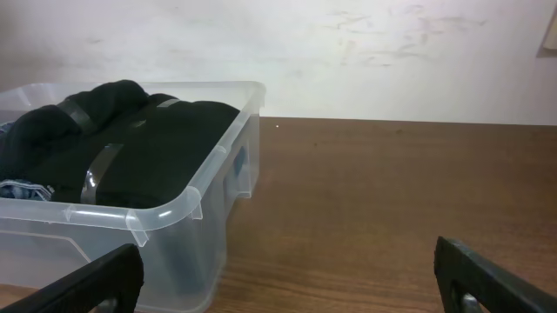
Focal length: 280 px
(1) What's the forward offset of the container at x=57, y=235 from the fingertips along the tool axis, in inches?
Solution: 3.6 inches
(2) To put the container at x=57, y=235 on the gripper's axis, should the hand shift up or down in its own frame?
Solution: down
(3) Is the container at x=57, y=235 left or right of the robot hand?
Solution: left
